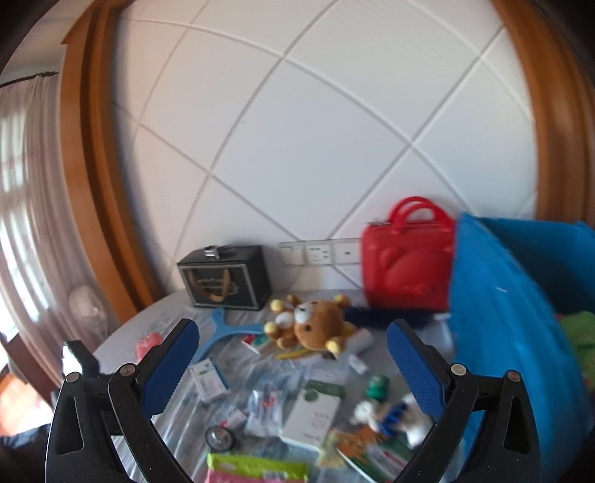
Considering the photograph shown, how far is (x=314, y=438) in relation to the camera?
285 mm

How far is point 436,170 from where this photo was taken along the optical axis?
502 mm

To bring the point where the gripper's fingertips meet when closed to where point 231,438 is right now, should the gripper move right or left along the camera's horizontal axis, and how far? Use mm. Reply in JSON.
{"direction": "left", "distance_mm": 113}

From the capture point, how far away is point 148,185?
74.3 centimetres

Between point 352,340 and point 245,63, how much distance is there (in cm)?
79.7

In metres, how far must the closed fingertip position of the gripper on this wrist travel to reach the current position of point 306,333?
0.357

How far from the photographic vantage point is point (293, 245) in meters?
0.696

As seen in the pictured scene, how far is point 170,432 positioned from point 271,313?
44.8cm

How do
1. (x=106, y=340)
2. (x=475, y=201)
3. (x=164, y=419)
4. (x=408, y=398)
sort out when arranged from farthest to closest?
(x=106, y=340), (x=475, y=201), (x=164, y=419), (x=408, y=398)

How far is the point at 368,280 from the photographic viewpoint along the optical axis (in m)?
0.545

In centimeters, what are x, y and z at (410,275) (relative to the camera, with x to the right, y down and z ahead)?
(27.0, 5.1, 47.9)

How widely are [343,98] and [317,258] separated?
47.0 centimetres

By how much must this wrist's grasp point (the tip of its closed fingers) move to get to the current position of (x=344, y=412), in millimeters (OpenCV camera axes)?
(89, 244, 196)

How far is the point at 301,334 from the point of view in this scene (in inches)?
18.47

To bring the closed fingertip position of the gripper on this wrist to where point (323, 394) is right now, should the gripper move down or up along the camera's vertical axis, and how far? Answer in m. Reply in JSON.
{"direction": "down", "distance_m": 0.225}

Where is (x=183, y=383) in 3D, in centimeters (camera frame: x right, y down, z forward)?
(-26.8, 32.0, 45.1)

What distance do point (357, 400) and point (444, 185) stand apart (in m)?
0.572

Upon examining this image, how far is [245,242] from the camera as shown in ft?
2.435

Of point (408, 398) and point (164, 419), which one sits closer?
point (408, 398)

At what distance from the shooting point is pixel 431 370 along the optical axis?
6.5 cm

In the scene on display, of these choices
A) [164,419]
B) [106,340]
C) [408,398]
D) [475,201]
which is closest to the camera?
[408,398]

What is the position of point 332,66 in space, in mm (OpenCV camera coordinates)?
(105, -496, 452)

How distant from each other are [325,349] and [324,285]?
0.294 meters

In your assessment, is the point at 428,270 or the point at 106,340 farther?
the point at 106,340

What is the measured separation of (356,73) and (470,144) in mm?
366

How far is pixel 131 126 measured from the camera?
0.644m
